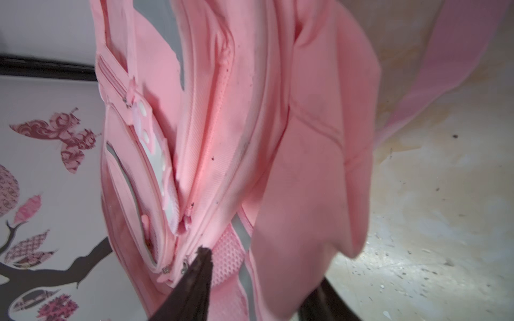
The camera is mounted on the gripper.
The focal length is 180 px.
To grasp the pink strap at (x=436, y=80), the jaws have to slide right.
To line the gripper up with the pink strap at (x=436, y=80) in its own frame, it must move 0.077 metres up.
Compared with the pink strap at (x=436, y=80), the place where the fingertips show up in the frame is lower.
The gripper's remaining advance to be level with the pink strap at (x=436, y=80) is 0.059 metres.
